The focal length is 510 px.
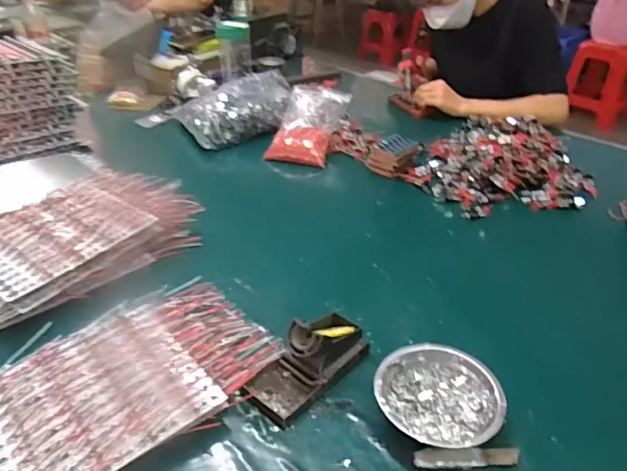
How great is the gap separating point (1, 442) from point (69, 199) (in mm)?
403

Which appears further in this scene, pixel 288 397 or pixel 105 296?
pixel 105 296

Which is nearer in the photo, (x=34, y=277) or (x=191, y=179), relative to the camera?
(x=34, y=277)

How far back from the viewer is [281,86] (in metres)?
1.226

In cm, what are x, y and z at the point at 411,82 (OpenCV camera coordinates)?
(26.0, -40.7, 136.2)

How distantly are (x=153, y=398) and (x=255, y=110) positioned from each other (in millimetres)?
771

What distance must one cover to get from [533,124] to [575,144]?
0.892ft

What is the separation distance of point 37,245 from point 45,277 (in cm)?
7.6

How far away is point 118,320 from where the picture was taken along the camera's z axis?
62.9cm

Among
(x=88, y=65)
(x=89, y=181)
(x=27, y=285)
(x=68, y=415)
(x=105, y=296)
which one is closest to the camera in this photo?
(x=68, y=415)

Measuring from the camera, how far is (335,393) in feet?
1.882

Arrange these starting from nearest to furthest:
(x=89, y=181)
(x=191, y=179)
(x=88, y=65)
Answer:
(x=89, y=181)
(x=191, y=179)
(x=88, y=65)

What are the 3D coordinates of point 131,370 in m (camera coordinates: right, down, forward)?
(-0.199, 0.147, 0.560)

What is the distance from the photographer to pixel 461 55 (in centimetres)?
154.7

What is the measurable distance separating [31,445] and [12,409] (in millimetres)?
55

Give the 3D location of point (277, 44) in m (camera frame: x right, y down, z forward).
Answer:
(-0.112, -0.597, 1.608)

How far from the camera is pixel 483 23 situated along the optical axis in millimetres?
1442

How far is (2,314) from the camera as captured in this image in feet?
2.035

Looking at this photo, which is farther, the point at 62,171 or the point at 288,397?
the point at 62,171

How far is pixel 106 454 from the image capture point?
0.477 m

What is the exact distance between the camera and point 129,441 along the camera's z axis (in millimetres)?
487

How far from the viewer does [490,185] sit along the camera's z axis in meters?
0.942

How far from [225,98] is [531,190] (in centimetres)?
66.7
